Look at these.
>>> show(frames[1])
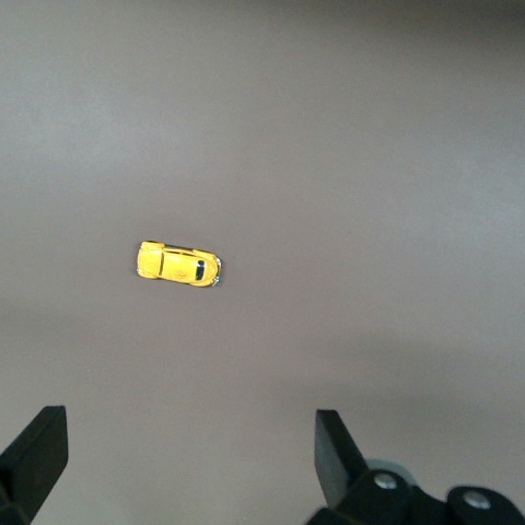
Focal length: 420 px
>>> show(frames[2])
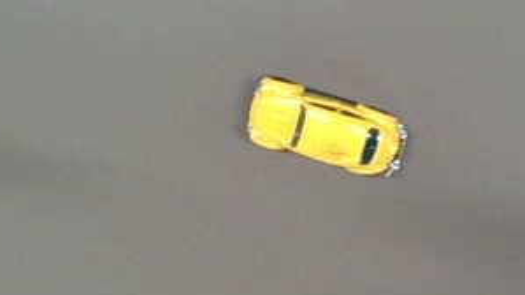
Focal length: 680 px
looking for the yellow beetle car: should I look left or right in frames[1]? Left.
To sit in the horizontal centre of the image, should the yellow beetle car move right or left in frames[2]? Left.
